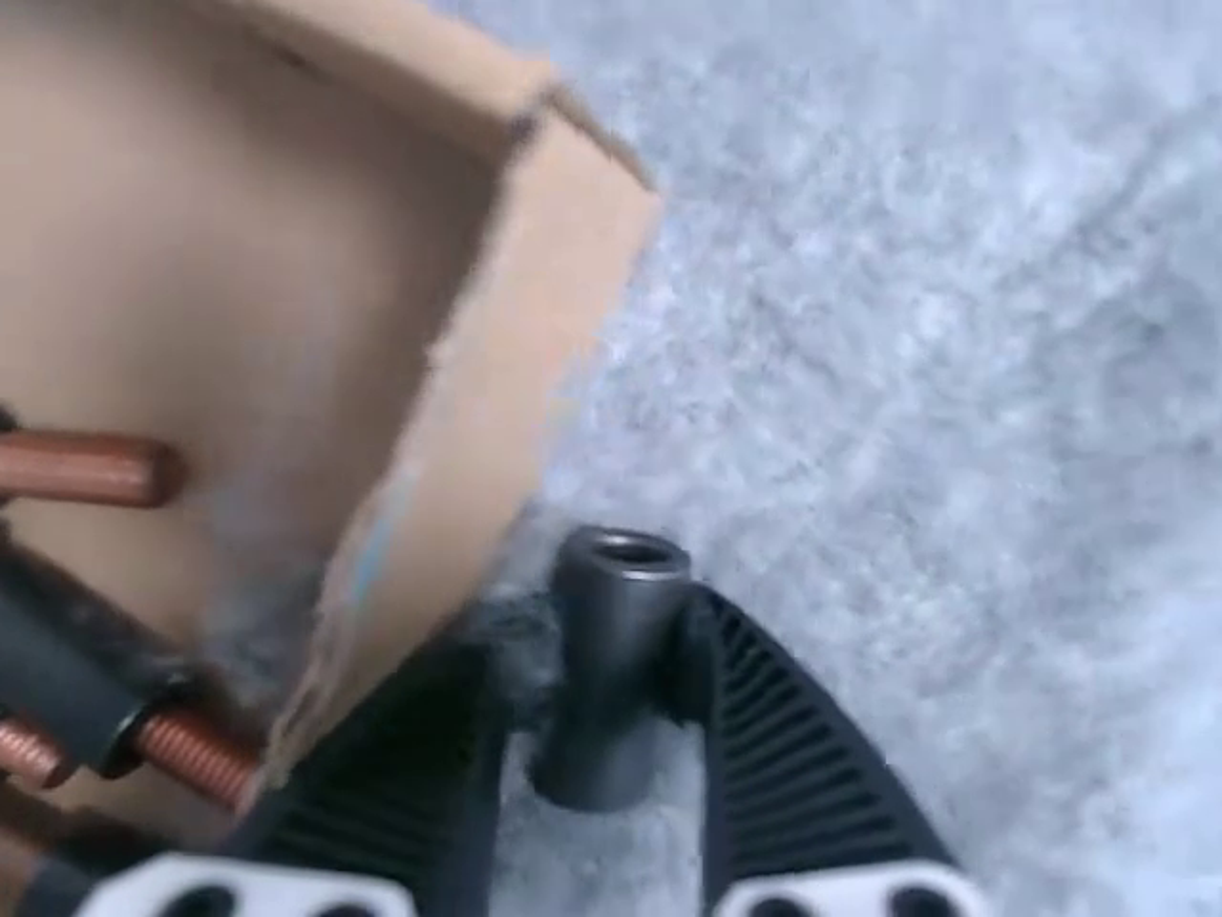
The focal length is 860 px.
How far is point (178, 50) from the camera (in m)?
0.126
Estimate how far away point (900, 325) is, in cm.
11.6
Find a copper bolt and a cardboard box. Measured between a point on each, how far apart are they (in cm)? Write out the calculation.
Copper bolt: pixel (107, 469), depth ≈ 13.3 cm
Cardboard box: pixel (319, 239), depth ≈ 12.8 cm
Gap across the image ≈ 4.8 cm
Depth gap = 13.3 - 12.8 = 0.5 cm
Distance = √(gap across the image² + depth gap²) = √(4.8² + 0.5²) = 4.8 cm
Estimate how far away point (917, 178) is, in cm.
11.3
